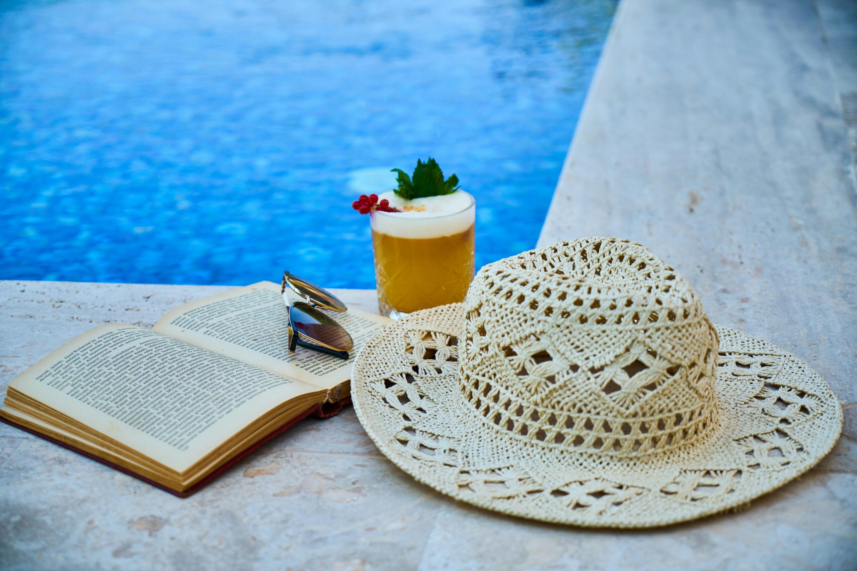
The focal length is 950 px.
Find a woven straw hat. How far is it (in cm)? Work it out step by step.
Position in the image: (591, 395)
Edge pixels: (355, 371), (842, 419)
Size in the image = √((842 - 355)² + (419 - 371)²) = 489 px
True size ≈ 33.0 cm
Depth = focal length · true size / size in the image = 950 · 33.0 / 489 = 64.1 cm
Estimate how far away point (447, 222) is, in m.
0.84
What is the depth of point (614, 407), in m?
0.62
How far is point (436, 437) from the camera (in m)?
0.67
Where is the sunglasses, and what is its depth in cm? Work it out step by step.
Position in the image: (314, 318)
Edge pixels: (284, 271), (340, 358)
Size in the image = √((340 - 284)² + (358 - 271)²) = 103 px
True size ≈ 8.6 cm
Depth = focal length · true size / size in the image = 950 · 8.6 / 103 = 79.3 cm
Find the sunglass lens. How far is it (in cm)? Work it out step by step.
Position in the image: (320, 327)
Edge pixels: (291, 309), (352, 347)
Size in the image = √((352 - 291)² + (347 - 309)²) = 72 px
True size ≈ 6.0 cm
Depth = focal length · true size / size in the image = 950 · 6.0 / 72 = 79.2 cm
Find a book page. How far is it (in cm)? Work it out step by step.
Position in the image: (265, 333)
Edge pixels: (166, 314), (358, 350)
Size in the image = √((358 - 166)² + (350 - 314)²) = 195 px
True size ≈ 16.8 cm
Depth = focal length · true size / size in the image = 950 · 16.8 / 195 = 81.8 cm
